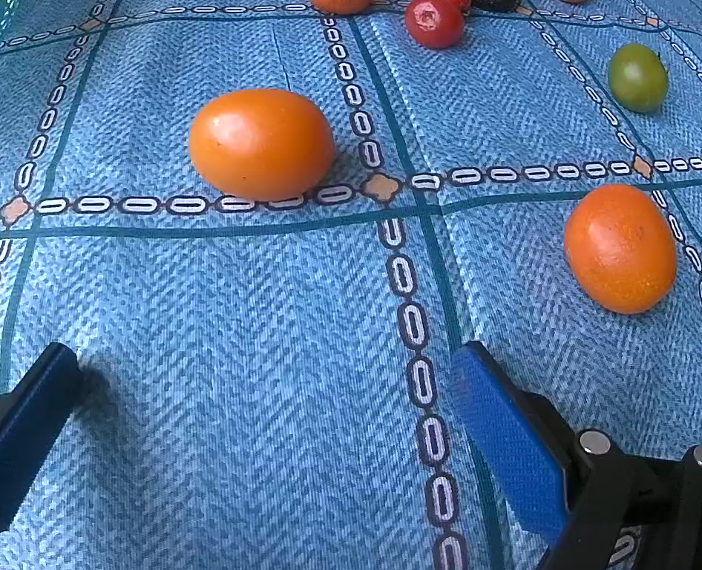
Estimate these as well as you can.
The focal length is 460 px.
Q: Is the surface at (19, 17) in excess of 40 cm from the lens? Answer yes or no.
A: No
Q: please estimate depth for the surface at (340, 8)
(Unit: cm)
A: 19.4 cm
Q: depth check: the surface at (458, 522) beyond the surface at (576, 116)? Answer yes or no.
A: No
Q: What's the camera's distance to the surface at (18, 493), in cm?
A: 6.4 cm
Q: How far off is the surface at (340, 8) from the surface at (458, 522), in cm?
A: 21.5 cm
